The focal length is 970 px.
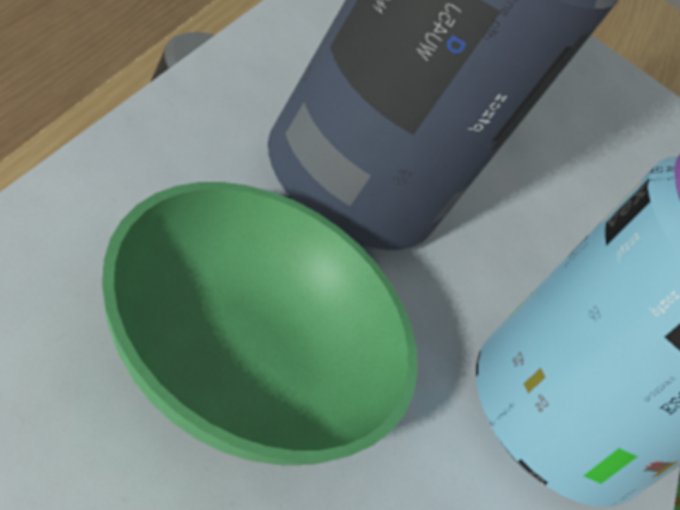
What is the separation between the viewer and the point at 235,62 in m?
0.375

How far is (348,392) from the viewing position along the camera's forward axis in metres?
0.279

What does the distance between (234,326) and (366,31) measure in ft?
0.316

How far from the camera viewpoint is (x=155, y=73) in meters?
0.671

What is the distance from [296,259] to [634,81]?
31.4 cm

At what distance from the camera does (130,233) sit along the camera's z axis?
10.20 inches

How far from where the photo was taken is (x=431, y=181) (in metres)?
0.311

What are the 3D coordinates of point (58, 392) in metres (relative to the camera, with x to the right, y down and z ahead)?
(-0.072, 0.035, 0.246)

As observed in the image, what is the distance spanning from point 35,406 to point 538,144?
27.7cm

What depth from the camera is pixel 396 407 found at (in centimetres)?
26.1

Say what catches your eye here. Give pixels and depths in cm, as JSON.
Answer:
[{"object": "bowl", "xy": [258, 324], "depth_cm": 28.8}]

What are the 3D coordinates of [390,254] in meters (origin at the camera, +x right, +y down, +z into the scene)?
(0.018, 0.000, 0.344)

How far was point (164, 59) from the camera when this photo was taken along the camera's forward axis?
0.658 meters

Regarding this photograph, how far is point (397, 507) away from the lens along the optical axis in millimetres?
274
